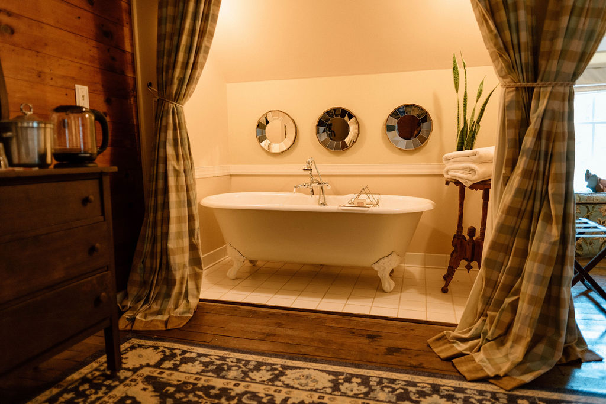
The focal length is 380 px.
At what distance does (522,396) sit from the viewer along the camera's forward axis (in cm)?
152

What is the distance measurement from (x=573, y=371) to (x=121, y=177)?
2.67m

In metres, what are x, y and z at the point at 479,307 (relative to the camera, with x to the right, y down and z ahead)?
(0.86, 0.52, 1.85)

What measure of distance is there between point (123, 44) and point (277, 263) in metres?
2.08

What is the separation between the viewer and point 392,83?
10.7ft

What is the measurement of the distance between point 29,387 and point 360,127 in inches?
111

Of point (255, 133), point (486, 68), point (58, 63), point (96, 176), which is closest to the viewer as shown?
point (96, 176)

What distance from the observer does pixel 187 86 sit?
2359 mm

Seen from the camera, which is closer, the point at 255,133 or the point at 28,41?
the point at 28,41

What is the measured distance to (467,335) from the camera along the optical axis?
1855mm

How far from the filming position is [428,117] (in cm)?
316

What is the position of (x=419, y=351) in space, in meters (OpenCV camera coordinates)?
(0.58, 0.74, 1.88)

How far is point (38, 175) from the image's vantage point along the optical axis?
1.35 m

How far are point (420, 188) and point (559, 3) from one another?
1788 millimetres

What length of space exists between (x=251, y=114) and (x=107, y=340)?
247 centimetres

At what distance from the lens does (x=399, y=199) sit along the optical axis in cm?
302

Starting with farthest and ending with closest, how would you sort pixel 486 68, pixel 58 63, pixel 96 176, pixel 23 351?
pixel 486 68
pixel 58 63
pixel 96 176
pixel 23 351

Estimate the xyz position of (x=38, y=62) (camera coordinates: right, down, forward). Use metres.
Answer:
(-1.35, -0.71, 1.93)

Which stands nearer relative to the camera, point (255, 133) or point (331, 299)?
point (331, 299)

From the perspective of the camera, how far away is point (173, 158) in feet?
7.62

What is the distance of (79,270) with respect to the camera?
1.52 m

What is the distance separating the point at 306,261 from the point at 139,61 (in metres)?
1.82

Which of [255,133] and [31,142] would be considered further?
[255,133]
